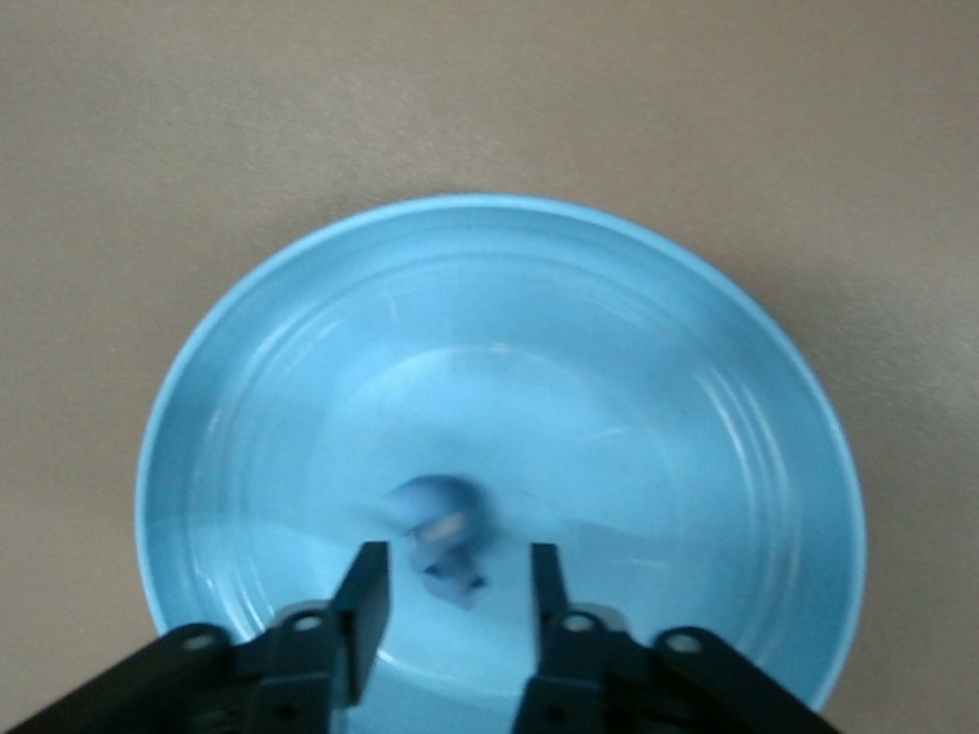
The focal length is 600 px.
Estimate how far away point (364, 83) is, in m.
0.16
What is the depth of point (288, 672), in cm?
9.5
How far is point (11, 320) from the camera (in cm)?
18.4
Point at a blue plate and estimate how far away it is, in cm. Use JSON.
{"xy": [531, 347], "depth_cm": 16.4}
